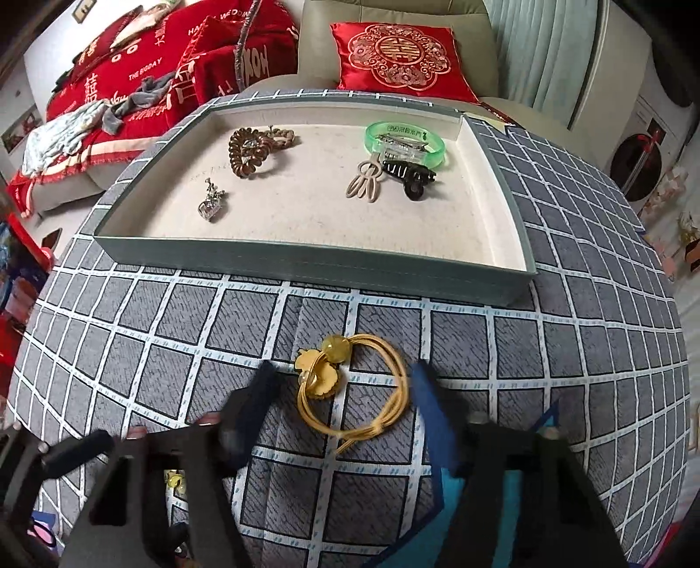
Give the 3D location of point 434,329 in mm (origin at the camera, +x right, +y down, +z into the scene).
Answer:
(48, 16, 134)

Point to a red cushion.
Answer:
(398, 57)

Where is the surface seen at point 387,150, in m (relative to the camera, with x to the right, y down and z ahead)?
(0.037, -0.121, 0.195)

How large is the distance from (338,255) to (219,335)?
76 millimetres

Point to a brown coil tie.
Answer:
[247,151]

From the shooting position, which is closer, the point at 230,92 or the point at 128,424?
the point at 128,424

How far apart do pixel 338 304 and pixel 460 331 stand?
6.7cm

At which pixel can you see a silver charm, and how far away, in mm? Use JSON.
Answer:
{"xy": [210, 206], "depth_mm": 172}

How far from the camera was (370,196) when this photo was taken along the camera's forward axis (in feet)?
0.586

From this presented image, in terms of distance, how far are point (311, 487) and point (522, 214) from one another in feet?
0.798

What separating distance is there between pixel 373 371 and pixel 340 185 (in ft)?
0.442

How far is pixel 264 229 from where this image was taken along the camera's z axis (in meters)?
0.166

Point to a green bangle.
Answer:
[405,142]

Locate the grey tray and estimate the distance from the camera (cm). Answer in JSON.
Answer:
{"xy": [306, 258], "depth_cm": 12.5}

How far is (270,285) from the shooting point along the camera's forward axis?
148 millimetres

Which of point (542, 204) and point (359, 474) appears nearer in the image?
point (359, 474)

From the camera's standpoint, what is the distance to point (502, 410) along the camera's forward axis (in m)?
0.112

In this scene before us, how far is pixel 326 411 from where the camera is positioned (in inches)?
4.54

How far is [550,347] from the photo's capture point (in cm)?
12.7

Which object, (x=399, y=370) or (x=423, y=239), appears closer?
(x=399, y=370)

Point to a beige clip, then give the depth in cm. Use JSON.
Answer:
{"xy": [365, 184], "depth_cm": 18.5}

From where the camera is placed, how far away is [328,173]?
0.195 m

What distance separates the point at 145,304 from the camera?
14.3cm
